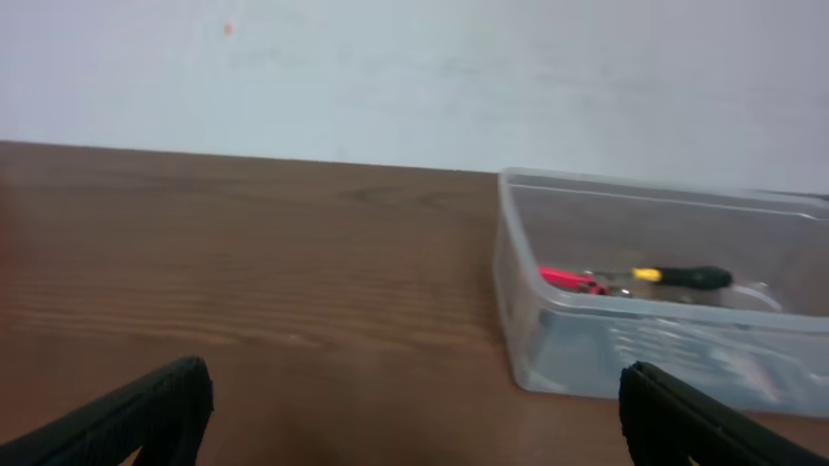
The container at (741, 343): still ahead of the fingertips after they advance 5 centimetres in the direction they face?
Yes.

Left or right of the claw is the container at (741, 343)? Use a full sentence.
The container at (741, 343) lies to the gripper's right.

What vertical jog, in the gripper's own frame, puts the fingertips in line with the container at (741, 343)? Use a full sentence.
You'd move 9.7 centimetres down.

